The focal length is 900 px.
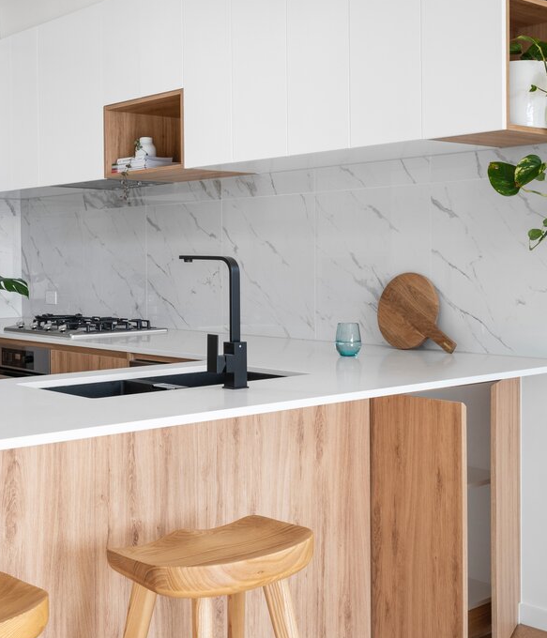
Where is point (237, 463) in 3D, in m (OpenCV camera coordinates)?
(-0.09, 0.37, 2.33)

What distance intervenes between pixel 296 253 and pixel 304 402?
1.67 meters

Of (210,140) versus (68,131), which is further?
(68,131)

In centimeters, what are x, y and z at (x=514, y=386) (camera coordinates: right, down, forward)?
(79, 22, 298)

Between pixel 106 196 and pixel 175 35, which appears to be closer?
pixel 175 35

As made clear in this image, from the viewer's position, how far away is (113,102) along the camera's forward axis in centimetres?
391

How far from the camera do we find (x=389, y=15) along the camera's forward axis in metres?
2.81

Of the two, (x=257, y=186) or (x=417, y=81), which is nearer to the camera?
(x=417, y=81)

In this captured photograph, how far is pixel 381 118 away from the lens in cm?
285

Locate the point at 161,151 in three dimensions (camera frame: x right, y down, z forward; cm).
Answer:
(-52, -78, 419)

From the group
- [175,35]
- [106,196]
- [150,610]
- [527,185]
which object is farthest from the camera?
[106,196]

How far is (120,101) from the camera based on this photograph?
12.7ft

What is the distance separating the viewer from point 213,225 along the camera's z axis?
4194 mm

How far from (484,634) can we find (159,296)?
2294 mm

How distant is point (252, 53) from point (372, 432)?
148 centimetres

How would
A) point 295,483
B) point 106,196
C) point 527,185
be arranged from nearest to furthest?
point 295,483 < point 527,185 < point 106,196

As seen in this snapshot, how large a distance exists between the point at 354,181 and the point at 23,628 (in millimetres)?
2417

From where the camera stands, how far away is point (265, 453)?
238cm

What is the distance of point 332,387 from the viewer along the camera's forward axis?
2.41 meters

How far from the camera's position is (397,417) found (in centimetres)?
259

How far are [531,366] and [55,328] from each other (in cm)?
235

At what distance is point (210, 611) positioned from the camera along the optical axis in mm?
1807

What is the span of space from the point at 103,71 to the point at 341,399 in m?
2.30
